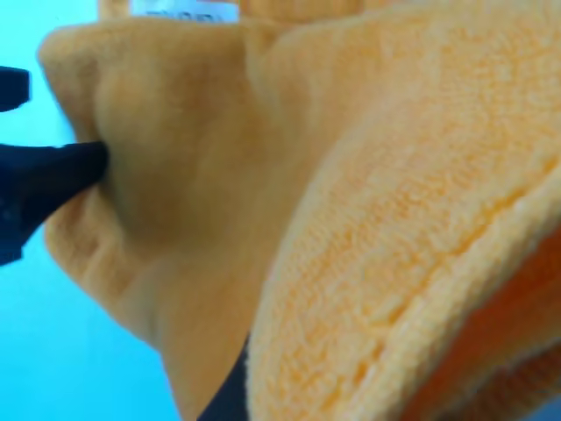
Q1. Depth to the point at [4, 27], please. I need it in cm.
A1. 34.2 centimetres

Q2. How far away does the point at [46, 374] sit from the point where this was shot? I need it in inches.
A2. 14.6 inches

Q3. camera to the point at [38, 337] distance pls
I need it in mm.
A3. 370 millimetres

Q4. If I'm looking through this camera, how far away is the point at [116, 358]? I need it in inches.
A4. 12.4 inches

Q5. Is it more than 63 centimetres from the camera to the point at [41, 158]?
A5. no

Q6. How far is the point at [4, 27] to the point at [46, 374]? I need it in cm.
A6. 23.1 centimetres

